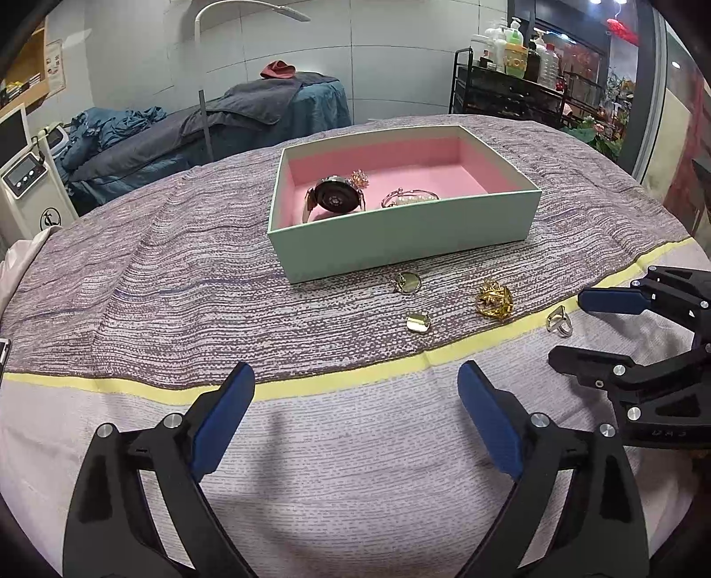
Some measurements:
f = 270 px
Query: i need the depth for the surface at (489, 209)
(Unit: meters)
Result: About 0.165 m.
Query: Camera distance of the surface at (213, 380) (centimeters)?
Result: About 14.0 cm.
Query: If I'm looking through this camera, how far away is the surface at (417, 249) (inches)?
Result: About 7.3 in.
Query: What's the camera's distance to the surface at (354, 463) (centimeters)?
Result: About 11.0 cm.
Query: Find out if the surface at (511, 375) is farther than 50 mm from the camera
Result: Yes.
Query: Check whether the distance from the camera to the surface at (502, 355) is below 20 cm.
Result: Yes.
